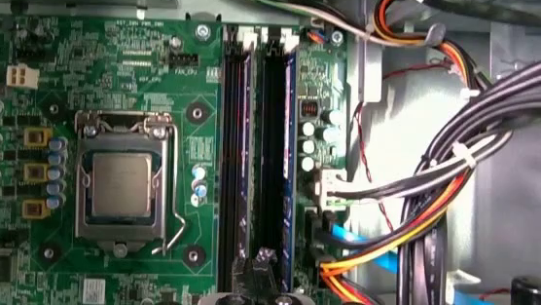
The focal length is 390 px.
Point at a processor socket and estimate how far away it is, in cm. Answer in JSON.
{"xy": [122, 195], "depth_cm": 19.7}
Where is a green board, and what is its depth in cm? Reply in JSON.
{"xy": [16, 78], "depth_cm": 19.4}
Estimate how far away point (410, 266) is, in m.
0.163
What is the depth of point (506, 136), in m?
0.154
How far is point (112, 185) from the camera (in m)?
0.197
